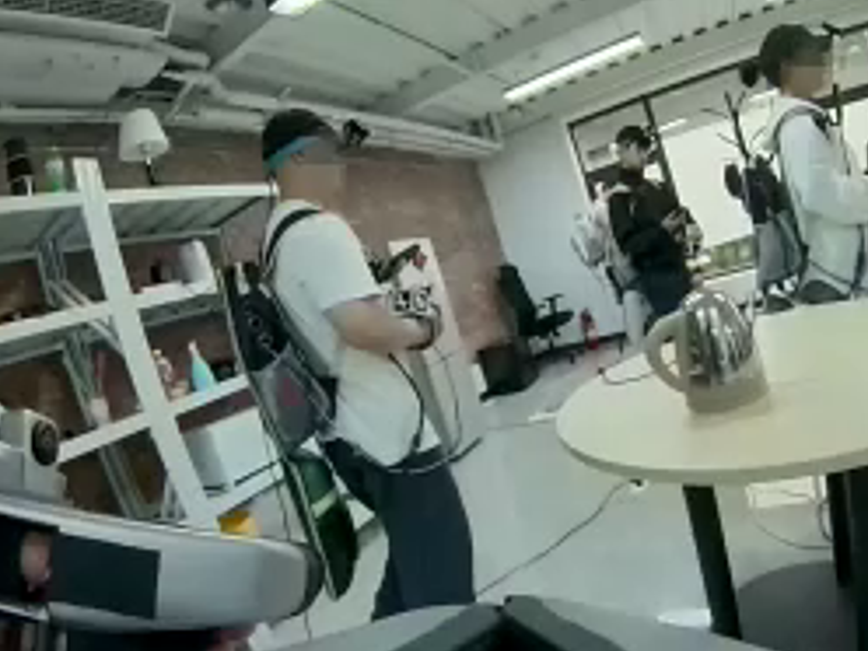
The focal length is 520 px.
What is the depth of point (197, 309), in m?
2.546
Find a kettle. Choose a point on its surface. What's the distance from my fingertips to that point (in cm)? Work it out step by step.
Where the fingertips would meet: at (477, 599), depth: about 10.7 cm
Kettle: at (719, 358), depth: about 90.9 cm
Forward = object depth - fingertip depth = 90.9 - 10.7 = 80.2 cm
Right of the fingertips: about 38.2 cm
Down from the fingertips: about -3.9 cm
Distance = sqrt(forward^2 + right^2 + down^2) = sqrt(80.2^2 + 38.2^2 + (-3.9)^2) = 88.9 cm
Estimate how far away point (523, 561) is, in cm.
206.4
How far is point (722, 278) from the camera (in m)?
5.592
